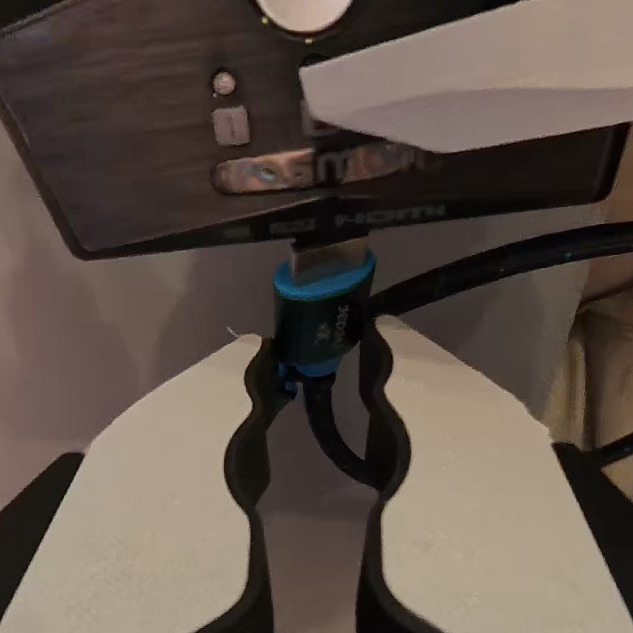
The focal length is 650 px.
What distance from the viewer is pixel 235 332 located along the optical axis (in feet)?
0.687

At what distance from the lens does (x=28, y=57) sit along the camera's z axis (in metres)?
0.097

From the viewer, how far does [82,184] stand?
0.105m

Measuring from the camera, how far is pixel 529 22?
0.076m

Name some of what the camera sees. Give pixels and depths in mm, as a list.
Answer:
- teal HDMI plug (317, 331): 130 mm
- switch (212, 78): 97 mm
